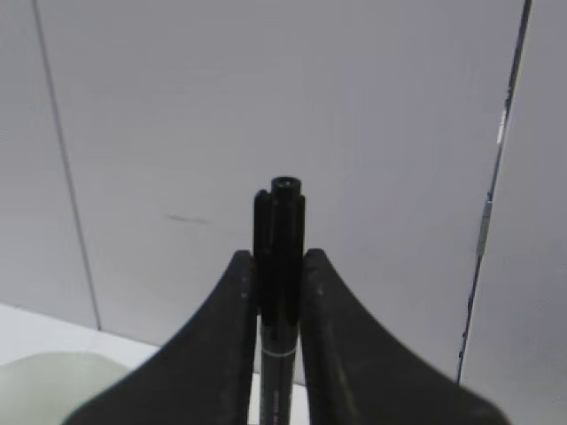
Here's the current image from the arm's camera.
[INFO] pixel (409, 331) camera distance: 45.0 cm
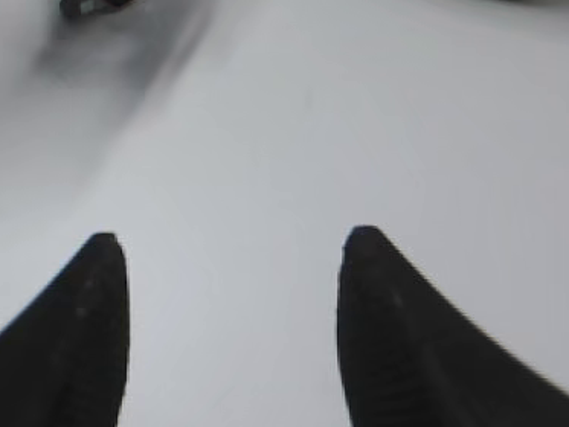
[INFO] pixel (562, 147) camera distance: 42.8 cm
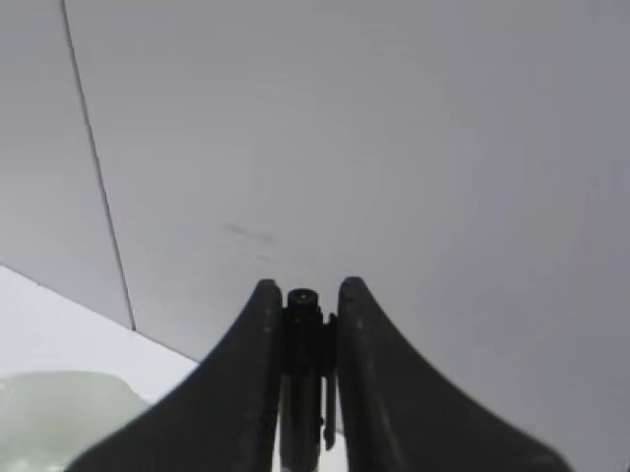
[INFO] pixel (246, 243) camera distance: 33.6 cm
